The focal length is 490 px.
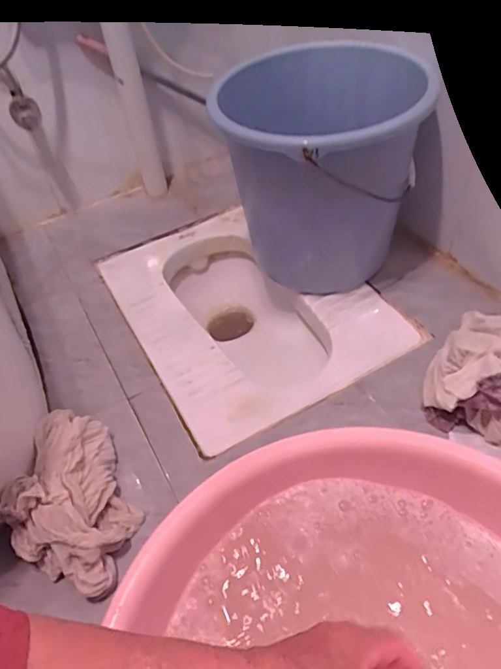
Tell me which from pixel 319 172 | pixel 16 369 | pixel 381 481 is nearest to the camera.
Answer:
pixel 381 481

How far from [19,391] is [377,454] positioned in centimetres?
51.6

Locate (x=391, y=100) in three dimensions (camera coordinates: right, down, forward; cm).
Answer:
(26.5, -44.0, 93.3)

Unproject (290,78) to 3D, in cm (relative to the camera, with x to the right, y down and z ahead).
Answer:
(6.5, -41.5, 80.2)

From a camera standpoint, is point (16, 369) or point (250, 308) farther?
point (250, 308)

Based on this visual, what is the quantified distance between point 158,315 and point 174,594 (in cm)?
53.0

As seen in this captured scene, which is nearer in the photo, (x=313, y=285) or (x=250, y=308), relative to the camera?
(x=313, y=285)

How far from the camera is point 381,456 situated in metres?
0.493

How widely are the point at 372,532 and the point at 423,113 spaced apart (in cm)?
52.8

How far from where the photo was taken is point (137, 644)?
280mm

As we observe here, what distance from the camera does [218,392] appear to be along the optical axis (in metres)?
0.768

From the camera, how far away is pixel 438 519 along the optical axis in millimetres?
495

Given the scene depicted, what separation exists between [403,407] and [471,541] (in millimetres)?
234

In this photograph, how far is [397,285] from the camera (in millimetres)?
866

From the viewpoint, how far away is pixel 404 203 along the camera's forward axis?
0.844 meters

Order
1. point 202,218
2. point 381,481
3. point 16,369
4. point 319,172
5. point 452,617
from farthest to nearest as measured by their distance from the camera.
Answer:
point 202,218, point 16,369, point 319,172, point 381,481, point 452,617

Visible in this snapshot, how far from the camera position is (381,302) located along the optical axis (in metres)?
0.850

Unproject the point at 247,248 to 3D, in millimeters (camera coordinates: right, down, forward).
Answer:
(-6, -189, 1093)

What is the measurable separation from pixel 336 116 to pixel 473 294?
0.413 meters

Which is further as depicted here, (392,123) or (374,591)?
(392,123)

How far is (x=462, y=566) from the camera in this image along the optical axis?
1.534ft

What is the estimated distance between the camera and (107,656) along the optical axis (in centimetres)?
27.0

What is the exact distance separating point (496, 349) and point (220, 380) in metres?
0.395
